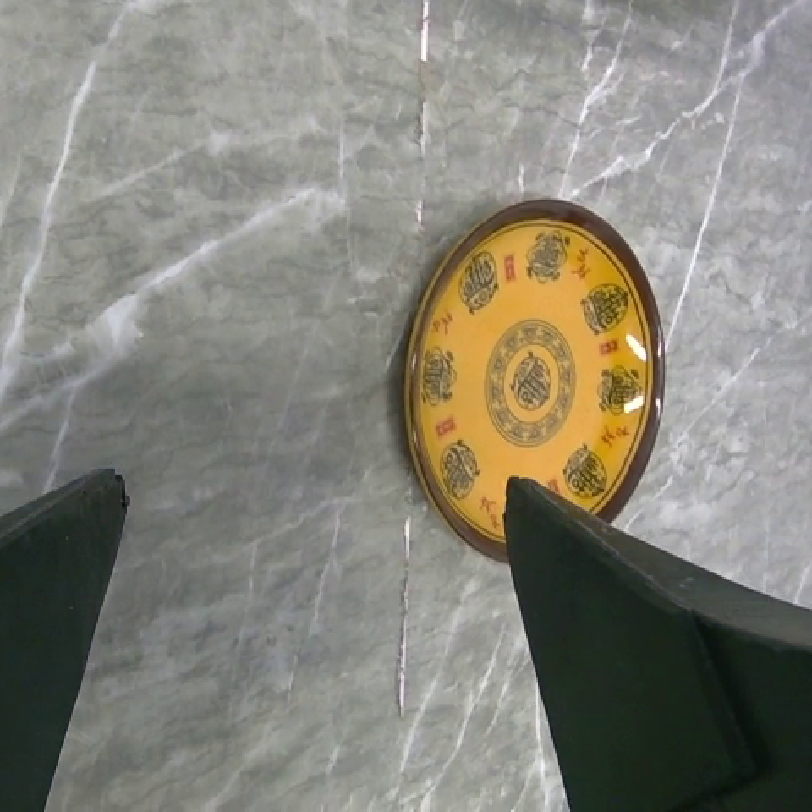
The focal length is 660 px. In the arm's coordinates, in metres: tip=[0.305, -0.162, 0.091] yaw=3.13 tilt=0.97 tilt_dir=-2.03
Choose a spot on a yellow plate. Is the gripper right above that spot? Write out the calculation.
Yellow plate: pixel (535, 364)
Where the gripper would land: (192, 455)
Error right in the picture ~ 0.152 m
Error up in the picture ~ 0.033 m
Picture right, in the arm's axes = (cos(yaw), sin(yaw)) = (cos(3.13), sin(3.13)) = (-1.000, 0.012)
Picture up, in the arm's axes = (-sin(yaw), cos(yaw)) = (-0.012, -1.000)
Move = error right * picture right + error up * picture up = 0.152 * (-1.000, 0.012) + 0.033 * (-0.012, -1.000) = (-0.152, -0.031) m
Goal = tip + move = (0.305, -0.162) + (-0.152, -0.031) = (0.153, -0.193) m
Length of the move = sqrt((-0.152)**2 + (-0.031)**2) = 0.155 m
Lined up (within 0.02 m)? 0.155 >= 0.02, so no
